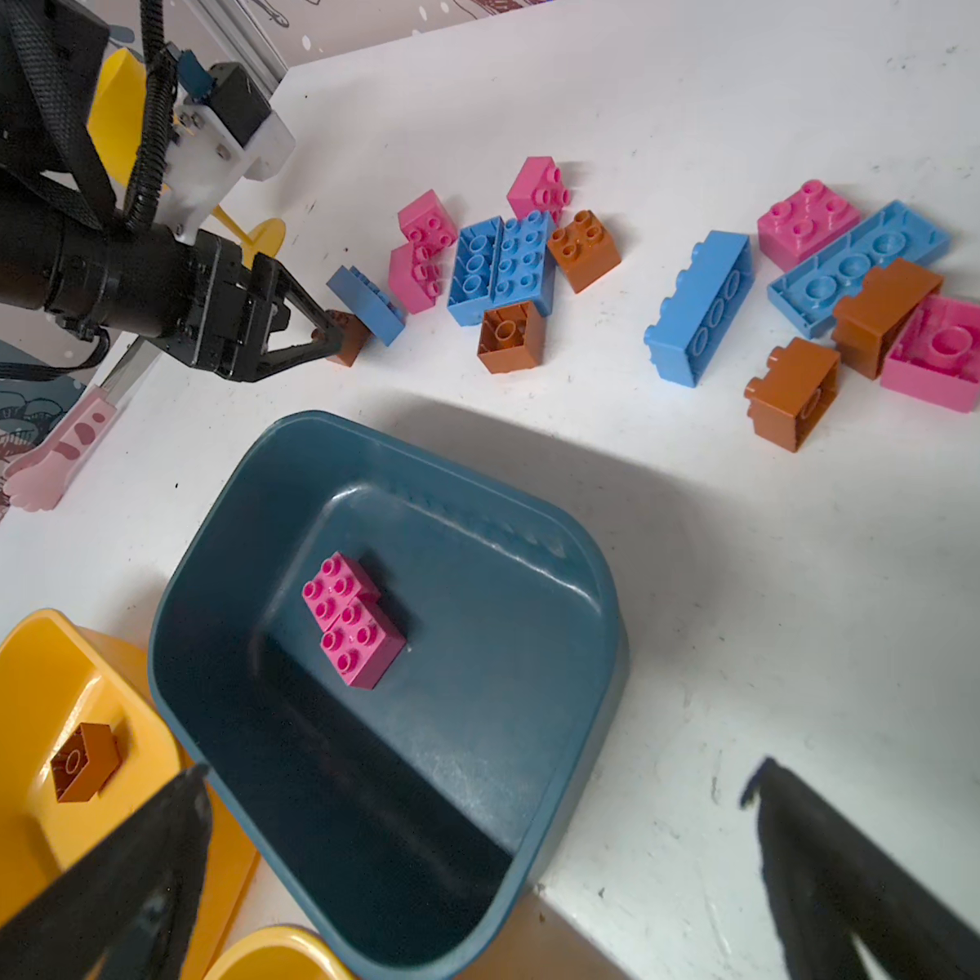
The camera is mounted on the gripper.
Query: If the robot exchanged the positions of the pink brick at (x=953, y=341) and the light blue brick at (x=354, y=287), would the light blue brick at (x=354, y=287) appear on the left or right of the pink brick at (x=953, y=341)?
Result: right
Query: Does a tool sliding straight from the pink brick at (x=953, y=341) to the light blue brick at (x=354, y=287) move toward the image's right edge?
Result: no
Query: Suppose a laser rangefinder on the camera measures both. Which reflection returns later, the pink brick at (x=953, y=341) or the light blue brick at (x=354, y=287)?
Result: the light blue brick
